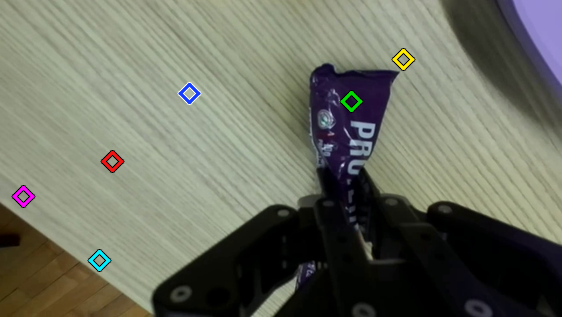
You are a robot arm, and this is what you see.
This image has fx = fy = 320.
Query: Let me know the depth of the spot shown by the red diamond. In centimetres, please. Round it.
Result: 19
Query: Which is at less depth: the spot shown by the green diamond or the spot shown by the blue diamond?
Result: spot shown by the green diamond
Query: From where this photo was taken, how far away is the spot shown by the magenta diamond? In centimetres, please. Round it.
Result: 19
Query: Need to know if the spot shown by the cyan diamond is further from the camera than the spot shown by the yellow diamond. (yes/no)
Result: yes
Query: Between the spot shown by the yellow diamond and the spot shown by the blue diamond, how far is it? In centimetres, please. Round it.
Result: 12
